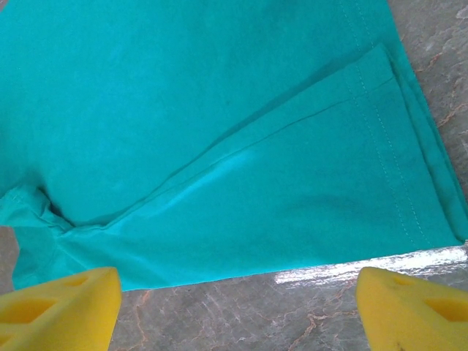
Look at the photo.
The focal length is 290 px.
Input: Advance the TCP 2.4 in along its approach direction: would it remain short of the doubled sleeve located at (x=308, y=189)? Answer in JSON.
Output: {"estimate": true}
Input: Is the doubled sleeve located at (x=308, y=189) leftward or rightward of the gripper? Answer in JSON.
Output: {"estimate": "right"}
